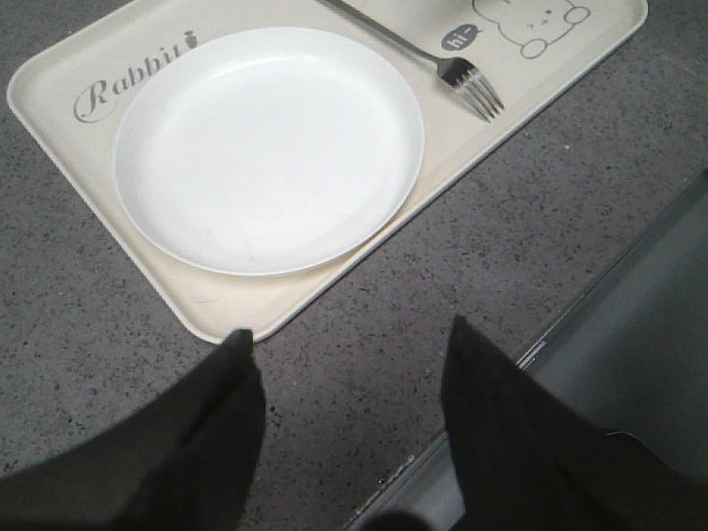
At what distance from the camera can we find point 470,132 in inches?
13.85

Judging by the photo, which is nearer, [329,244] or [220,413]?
[220,413]

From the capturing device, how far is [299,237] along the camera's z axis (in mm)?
322

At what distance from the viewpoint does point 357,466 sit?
0.889 feet

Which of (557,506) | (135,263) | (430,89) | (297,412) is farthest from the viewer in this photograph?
(430,89)

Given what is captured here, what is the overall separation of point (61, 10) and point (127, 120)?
0.153 meters

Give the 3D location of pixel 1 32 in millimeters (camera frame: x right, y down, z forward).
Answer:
(-261, -173, 417)

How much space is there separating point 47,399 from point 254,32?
0.831ft

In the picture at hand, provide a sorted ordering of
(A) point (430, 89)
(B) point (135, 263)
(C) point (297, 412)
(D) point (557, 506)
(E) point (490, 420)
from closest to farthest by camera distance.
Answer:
(D) point (557, 506) → (E) point (490, 420) → (C) point (297, 412) → (B) point (135, 263) → (A) point (430, 89)

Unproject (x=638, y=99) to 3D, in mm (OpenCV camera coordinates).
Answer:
(181, -106, 359)

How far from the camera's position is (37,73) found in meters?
0.384

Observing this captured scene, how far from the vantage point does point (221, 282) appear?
0.314 m

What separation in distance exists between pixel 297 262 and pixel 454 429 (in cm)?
20.7

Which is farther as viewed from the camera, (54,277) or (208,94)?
(208,94)

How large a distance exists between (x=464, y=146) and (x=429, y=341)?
12.8 cm

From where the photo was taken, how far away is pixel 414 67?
1.240 ft

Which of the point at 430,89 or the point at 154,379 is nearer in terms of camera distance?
the point at 154,379

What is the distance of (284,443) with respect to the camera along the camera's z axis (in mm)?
277

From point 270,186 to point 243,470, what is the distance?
25.2 centimetres

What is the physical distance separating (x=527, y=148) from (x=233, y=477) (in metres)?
0.300

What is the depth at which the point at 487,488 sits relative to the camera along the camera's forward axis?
0.324ft

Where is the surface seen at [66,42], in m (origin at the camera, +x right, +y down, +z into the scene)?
(-0.199, -0.155, 0.390)

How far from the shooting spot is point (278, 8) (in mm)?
410
